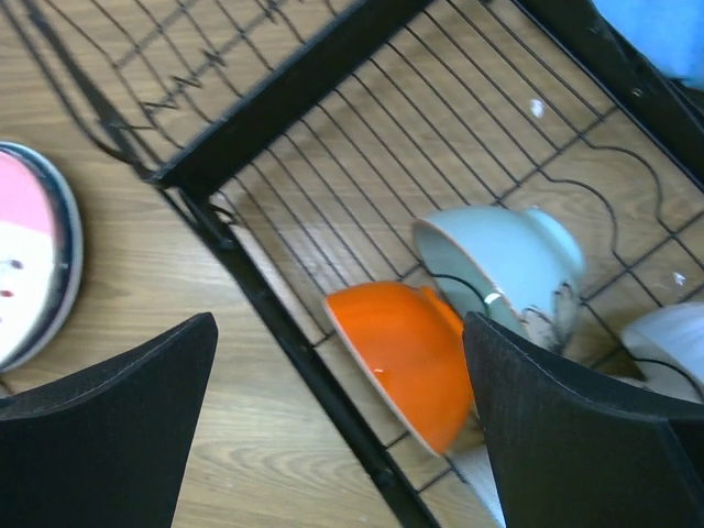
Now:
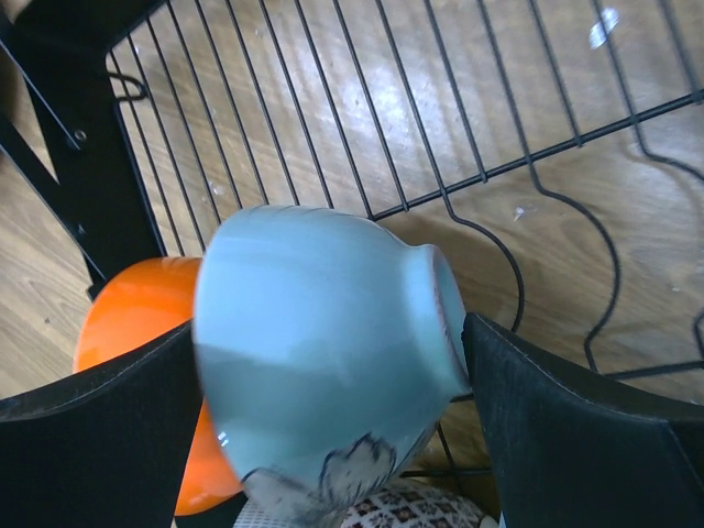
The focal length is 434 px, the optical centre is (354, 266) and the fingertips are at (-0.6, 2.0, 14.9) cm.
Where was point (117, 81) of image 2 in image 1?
[219, 213]
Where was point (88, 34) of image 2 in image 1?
[203, 181]
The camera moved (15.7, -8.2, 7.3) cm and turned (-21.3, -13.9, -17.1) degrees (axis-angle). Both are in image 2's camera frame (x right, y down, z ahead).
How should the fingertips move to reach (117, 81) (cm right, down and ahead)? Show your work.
Same point in image 1: (219, 213)
Lens distortion: small
With the camera's turn undone = (219, 213) rotated by (21.3, 13.9, 17.1) degrees = (366, 14)
Parallax in x = 366 − 117 = 249 px
Pixels from centre = 366 − 354 = 12 px
Depth = (focal length × move right − pixels from centre × move ahead) ÷ parallax = (434 × 15.7 − 12 × 7.3) ÷ 249 = (6813.8 − 87.6) ÷ 249 = 6726.2 ÷ 249 = 27.0 cm
Right of the camera ≈ -15.0 cm
Down from the camera ≈ -11.7 cm
From the fingertips = (right, down, depth) − fingertips = (-15.0, -11.7, 27.0) − (-0.6, 2.0, 14.9) = (-14.4, -13.7, 12.1) cm
Between the fingers? no
